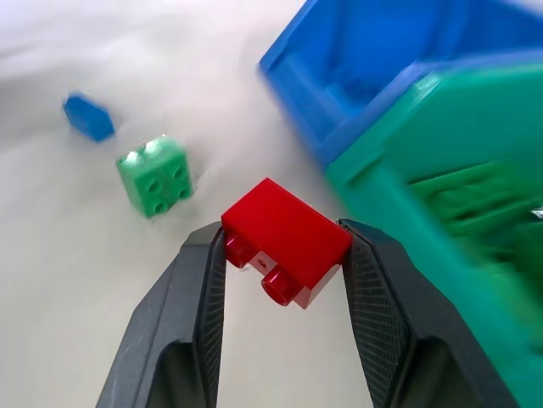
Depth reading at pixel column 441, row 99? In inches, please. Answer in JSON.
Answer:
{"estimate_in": 5.9}
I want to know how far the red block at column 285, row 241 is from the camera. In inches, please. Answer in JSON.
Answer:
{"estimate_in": 3.6}
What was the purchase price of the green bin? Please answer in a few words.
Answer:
The photo cannot tell.
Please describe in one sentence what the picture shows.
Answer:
A gripper with dark jaws holds a red toy block above a white surface, on which a green block and a small blue block lie to the left of a blue bin and a green bin.
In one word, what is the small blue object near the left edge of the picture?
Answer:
Block
